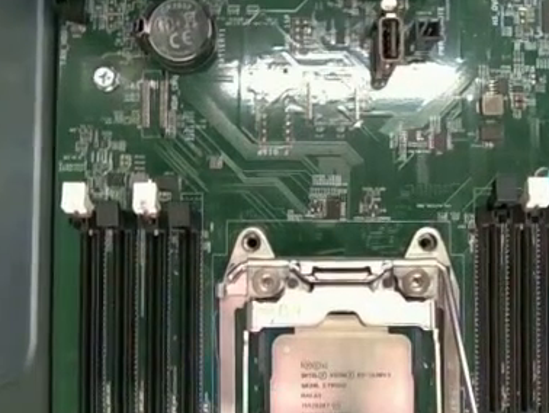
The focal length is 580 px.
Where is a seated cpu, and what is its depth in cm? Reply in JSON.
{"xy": [342, 393], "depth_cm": 17.3}
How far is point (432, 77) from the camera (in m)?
0.185
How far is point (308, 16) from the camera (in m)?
0.184
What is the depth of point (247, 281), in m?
0.177
